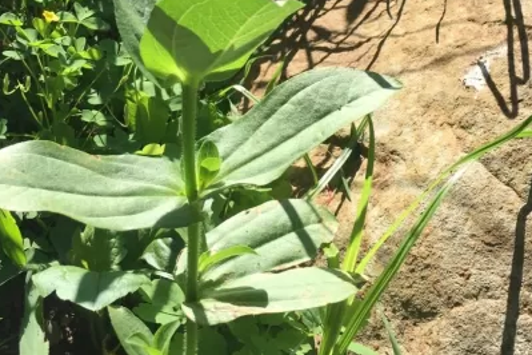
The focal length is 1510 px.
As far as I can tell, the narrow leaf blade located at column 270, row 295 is 0.65 metres from the camera.
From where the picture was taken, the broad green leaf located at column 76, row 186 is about 0.64 metres away.
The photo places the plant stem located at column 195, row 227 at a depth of 0.65 metres.
